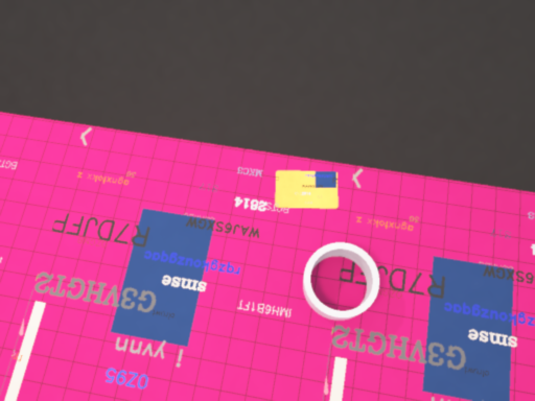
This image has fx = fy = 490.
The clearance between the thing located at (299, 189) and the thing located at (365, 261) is 59 mm.
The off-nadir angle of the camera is 18°.
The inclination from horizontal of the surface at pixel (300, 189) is 0°.
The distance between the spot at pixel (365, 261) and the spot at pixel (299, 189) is 141 mm.
